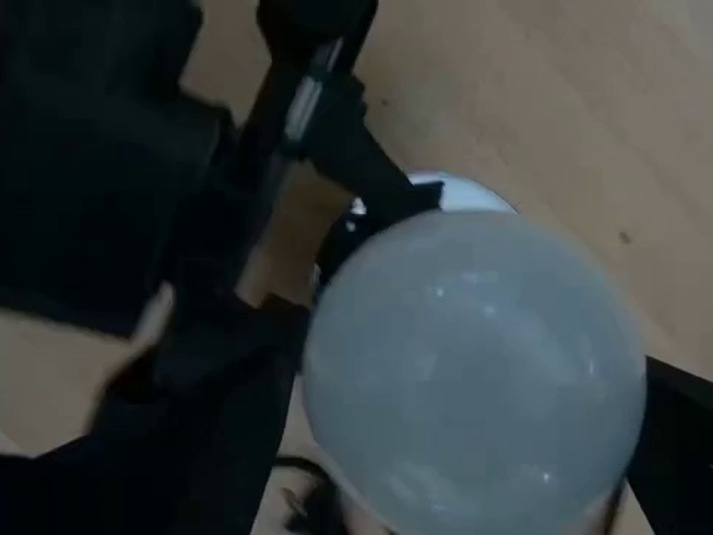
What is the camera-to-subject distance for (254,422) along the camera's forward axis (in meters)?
0.087

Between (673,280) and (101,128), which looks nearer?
(101,128)

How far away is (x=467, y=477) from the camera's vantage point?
75 millimetres

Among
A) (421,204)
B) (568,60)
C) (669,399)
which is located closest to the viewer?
(669,399)

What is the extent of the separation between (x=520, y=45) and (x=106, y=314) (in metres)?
0.190

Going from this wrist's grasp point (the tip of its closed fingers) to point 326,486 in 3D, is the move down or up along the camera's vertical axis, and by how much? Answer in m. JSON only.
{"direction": "down", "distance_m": 0.084}

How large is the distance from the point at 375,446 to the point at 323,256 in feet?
0.417

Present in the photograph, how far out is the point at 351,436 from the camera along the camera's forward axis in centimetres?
7.9

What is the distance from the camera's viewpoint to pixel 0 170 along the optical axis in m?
0.081

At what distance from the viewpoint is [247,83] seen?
0.215 m

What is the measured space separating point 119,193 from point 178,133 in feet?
0.048

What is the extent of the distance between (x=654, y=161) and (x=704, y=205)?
0.030 metres

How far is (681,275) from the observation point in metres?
0.202

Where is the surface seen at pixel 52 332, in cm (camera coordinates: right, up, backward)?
(-14.2, -3.0, -23.8)

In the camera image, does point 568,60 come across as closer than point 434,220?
No

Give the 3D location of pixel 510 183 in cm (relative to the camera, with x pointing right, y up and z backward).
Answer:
(6.8, 3.7, -20.7)

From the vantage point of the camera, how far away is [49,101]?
8.1 centimetres

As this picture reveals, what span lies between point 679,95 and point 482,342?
18.9 cm

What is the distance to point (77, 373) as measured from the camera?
0.238 metres

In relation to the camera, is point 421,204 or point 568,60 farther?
point 568,60

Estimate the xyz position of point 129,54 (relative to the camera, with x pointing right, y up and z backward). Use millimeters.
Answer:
(-39, 37, -86)

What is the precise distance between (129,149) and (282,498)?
0.197 m

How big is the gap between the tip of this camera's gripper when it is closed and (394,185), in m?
0.064

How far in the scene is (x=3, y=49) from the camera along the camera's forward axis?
83 mm

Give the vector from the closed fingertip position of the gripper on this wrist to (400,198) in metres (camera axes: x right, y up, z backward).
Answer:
(-0.005, 0.041, -0.047)

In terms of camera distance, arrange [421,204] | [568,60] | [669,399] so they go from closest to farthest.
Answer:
1. [669,399]
2. [421,204]
3. [568,60]

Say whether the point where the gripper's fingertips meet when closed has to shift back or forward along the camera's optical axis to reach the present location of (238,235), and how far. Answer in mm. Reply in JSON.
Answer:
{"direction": "forward", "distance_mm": 35}
